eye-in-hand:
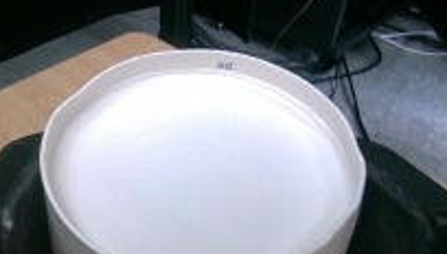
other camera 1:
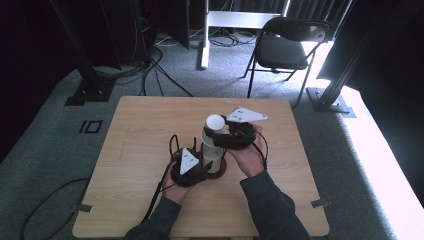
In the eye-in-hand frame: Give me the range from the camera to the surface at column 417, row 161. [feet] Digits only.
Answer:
5
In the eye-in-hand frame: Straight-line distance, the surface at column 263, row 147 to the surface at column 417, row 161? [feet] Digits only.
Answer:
5
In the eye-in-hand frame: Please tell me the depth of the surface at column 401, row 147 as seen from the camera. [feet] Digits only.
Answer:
5
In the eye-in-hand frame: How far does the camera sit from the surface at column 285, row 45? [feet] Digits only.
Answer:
6
